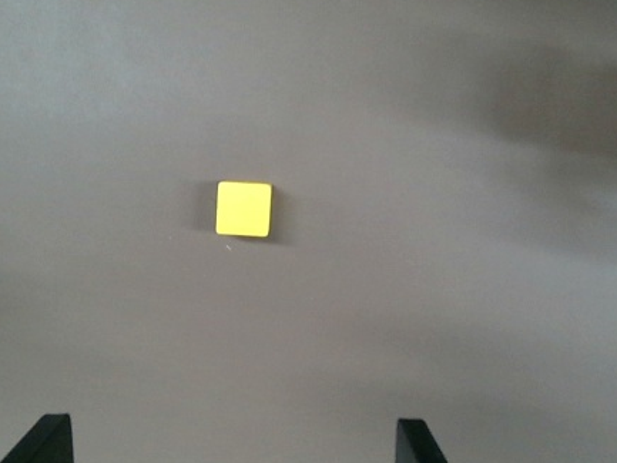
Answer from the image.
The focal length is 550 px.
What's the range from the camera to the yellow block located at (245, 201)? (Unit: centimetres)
Approx. 50.6 cm.
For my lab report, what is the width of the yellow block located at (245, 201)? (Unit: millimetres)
Approx. 49 mm.
